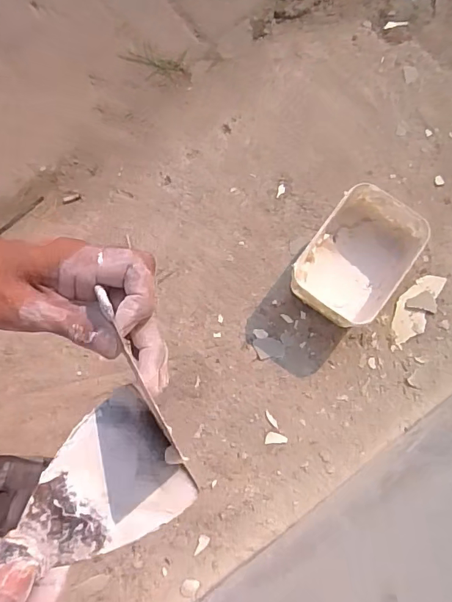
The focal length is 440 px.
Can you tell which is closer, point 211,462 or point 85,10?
point 211,462

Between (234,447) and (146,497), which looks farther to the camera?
(234,447)

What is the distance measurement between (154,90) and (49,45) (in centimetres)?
22.9

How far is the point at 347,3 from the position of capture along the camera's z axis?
844 mm

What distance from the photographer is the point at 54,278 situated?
250 mm

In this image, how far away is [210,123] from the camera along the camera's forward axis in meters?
0.792

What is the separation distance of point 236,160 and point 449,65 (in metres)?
0.429

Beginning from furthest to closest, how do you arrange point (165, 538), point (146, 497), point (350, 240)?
point (350, 240) > point (165, 538) > point (146, 497)

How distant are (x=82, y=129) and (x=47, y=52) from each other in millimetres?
181

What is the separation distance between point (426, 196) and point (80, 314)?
2.208 feet

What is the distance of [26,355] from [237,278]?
36.7 cm

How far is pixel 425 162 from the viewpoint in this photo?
755 mm

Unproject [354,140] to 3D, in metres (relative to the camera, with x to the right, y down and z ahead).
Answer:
(0.222, -0.278, 0.767)

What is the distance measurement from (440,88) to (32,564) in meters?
0.891

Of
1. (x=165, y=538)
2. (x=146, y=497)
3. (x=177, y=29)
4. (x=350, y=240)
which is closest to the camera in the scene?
(x=146, y=497)

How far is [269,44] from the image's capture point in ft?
2.745

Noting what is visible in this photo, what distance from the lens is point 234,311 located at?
722mm

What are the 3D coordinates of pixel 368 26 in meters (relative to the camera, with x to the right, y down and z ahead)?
(0.265, -0.513, 0.830)

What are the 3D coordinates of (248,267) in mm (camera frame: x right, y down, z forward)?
(38, -56, 735)

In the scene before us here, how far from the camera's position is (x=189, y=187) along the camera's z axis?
77.2 cm

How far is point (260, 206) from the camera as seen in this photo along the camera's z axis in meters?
0.752

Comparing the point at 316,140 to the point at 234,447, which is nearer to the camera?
the point at 234,447

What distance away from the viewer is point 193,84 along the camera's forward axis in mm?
833
